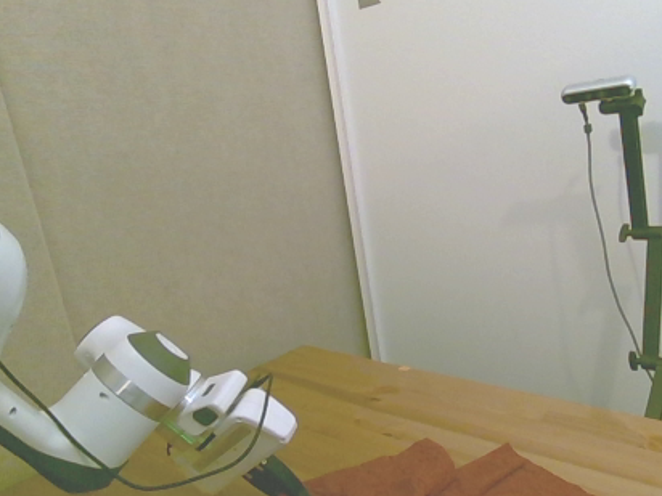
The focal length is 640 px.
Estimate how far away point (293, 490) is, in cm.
81.4
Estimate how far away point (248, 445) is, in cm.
77.2
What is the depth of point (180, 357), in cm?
69.3
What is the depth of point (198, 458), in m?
0.820
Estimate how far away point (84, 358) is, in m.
0.734
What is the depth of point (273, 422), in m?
0.745
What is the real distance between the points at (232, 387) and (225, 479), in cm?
15.4
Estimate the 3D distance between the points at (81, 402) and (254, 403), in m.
0.185
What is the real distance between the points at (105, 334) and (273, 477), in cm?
27.0
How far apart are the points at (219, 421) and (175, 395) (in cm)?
8.3
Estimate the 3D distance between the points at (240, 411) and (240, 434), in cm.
5.0
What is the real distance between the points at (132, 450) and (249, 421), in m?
0.127
